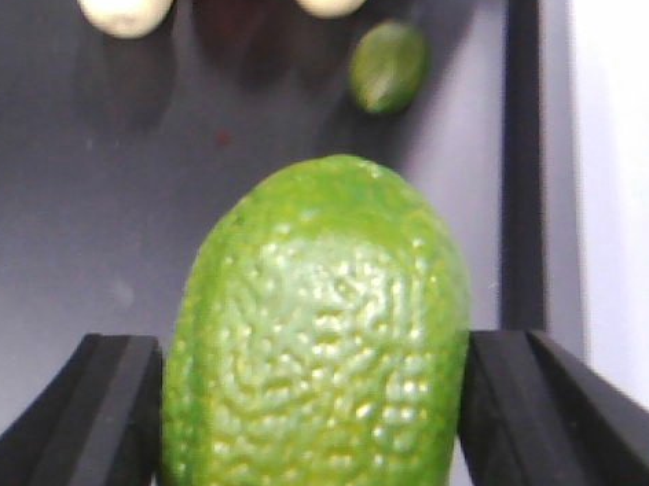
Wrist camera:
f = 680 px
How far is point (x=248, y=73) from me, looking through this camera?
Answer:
0.574 m
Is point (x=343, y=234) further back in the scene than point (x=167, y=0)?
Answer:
no
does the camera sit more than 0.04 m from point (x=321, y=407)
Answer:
yes
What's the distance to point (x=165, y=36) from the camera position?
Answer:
0.580 m
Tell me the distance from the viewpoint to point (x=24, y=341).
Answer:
0.429 m
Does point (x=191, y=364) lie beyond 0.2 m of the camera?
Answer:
no
